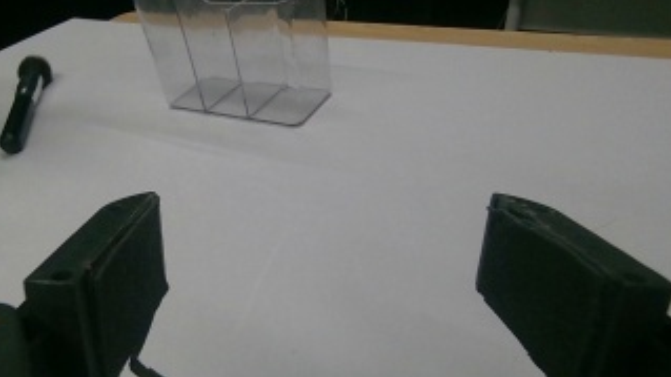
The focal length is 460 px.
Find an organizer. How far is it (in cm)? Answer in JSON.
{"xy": [240, 51], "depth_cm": 30.3}
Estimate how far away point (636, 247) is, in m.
0.203
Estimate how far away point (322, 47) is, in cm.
32.3
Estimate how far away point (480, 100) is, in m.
0.320
